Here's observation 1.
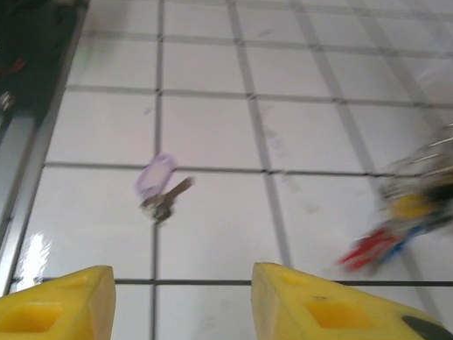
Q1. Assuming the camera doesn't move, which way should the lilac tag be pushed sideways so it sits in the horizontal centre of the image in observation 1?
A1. Right.

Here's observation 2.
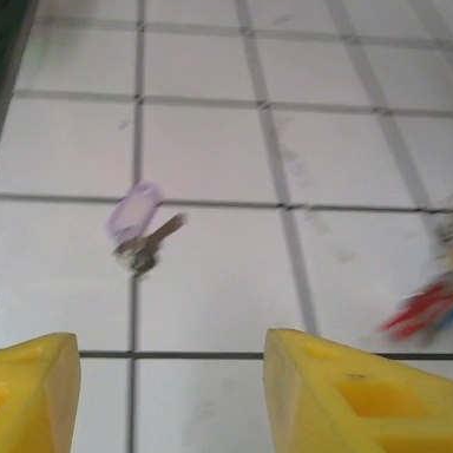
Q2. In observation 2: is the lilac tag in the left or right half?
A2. Left.

